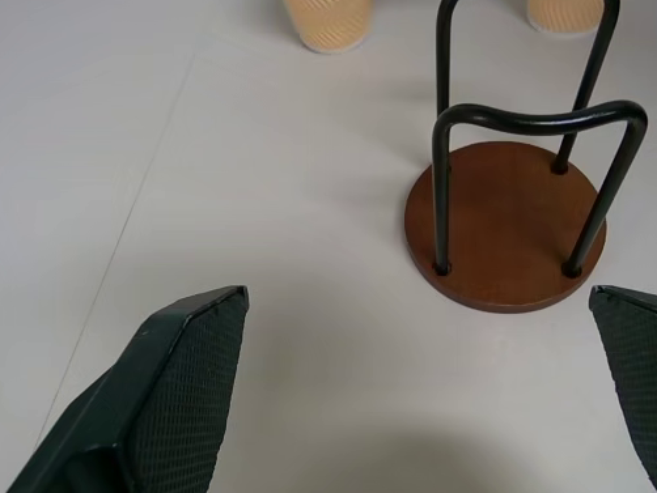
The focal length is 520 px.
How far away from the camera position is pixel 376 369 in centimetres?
25.1

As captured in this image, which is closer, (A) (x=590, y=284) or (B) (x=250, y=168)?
(A) (x=590, y=284)

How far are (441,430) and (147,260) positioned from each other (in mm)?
193

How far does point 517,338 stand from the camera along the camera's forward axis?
245mm

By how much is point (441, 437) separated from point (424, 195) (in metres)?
0.129

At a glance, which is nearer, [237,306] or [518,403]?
[237,306]

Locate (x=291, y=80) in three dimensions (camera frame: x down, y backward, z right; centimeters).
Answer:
(-11.5, -36.2, -2.5)

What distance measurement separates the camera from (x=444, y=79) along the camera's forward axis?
9.16 inches

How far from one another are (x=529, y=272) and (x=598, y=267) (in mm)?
38

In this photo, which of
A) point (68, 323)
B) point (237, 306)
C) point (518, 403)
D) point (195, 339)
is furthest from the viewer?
point (68, 323)

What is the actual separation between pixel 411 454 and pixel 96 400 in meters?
0.192

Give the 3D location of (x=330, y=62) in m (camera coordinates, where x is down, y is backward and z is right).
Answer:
(-0.129, -0.364, 0.002)

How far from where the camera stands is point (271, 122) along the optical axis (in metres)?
0.347

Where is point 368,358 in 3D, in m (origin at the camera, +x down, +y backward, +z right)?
(0.056, -0.254, 0.020)

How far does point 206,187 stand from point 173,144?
0.159ft

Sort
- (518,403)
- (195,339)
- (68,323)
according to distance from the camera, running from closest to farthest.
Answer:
(195,339), (518,403), (68,323)

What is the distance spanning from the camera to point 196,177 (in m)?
0.335

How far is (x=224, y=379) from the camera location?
9.0cm

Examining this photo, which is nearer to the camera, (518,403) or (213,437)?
(213,437)

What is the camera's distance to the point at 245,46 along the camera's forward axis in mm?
390

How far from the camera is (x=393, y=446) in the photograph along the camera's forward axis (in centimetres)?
23.0

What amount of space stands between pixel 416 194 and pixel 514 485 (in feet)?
0.512

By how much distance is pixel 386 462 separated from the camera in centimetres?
22.7
